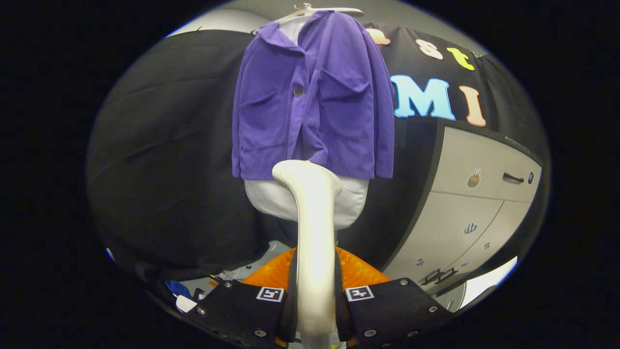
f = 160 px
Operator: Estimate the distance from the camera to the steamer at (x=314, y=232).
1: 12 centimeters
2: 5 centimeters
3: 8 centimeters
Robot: 1
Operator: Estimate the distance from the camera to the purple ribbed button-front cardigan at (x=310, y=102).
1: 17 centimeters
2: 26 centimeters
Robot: 2
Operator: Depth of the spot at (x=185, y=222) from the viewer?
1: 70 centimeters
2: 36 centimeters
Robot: 1
